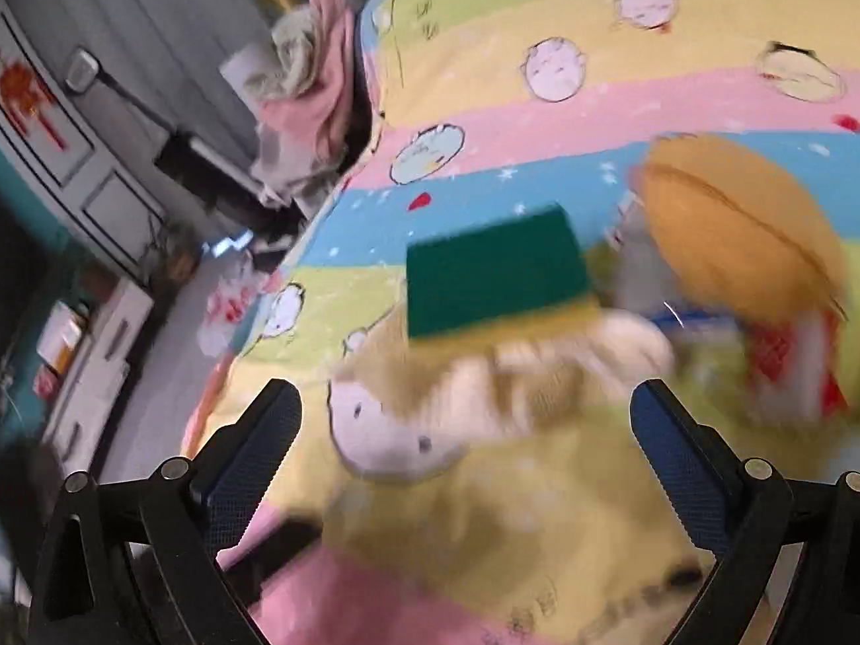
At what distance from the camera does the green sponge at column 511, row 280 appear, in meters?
0.190 m
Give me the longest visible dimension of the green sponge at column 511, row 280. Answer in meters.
0.087 m
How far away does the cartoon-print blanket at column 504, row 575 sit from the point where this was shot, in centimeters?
16.1 cm
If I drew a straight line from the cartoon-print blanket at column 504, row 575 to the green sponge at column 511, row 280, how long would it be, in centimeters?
15.1 cm
